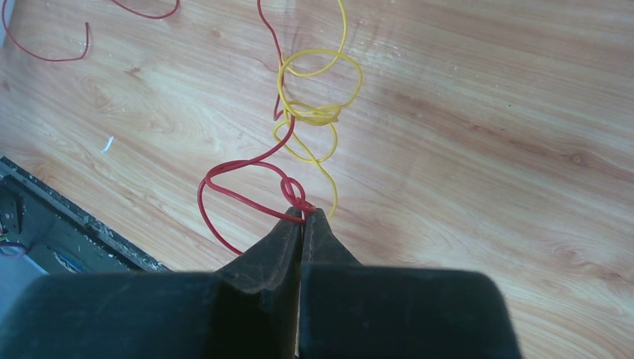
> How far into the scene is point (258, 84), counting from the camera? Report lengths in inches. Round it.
10 inches.
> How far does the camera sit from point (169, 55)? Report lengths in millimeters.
287 millimeters.
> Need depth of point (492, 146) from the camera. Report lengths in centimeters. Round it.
19 centimeters.
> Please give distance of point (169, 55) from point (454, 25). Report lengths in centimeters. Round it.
24 centimeters.
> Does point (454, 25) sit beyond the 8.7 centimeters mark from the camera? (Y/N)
Y.
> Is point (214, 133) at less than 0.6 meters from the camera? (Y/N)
Y.
